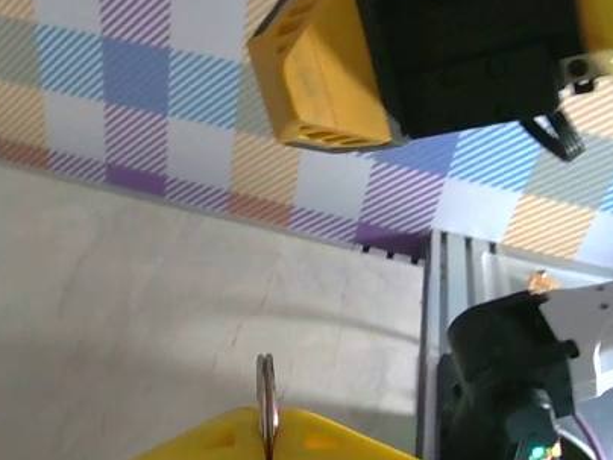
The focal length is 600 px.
The scene depth at the spot at column 528, row 230 is 743 millimetres.
The scene depth at the spot at column 446, row 161 is 711 millimetres.
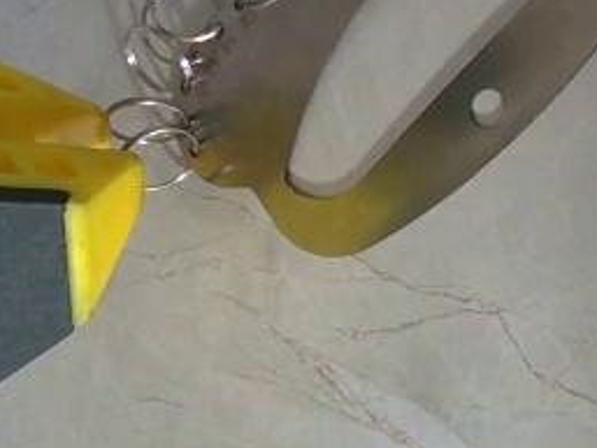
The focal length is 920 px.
The scene depth at the spot at column 87, row 300 is 202 millimetres.
The scene depth at the spot at column 498, row 342 is 187 millimetres.
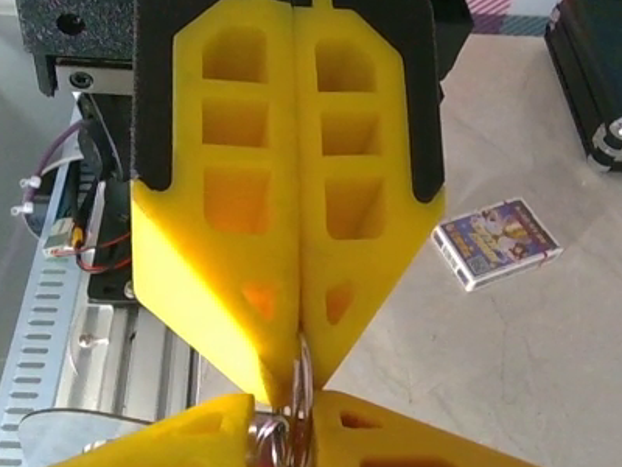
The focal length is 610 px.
The scene depth at the spot at column 557, row 371 is 470 millimetres.
The scene depth at the spot at column 297, row 280 is 92 millimetres.
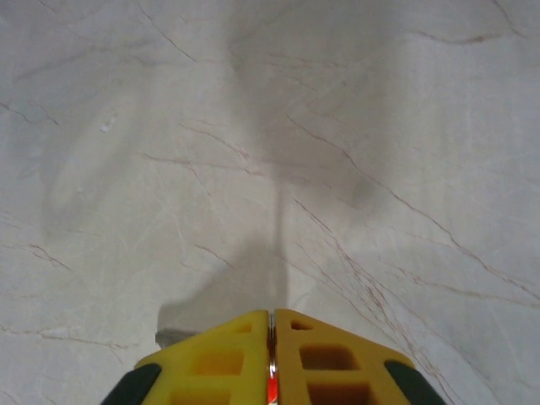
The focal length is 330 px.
The scene depth at the spot at column 147, row 63 is 165 millimetres.
The scene depth at the spot at column 411, row 45 is 118 millimetres.
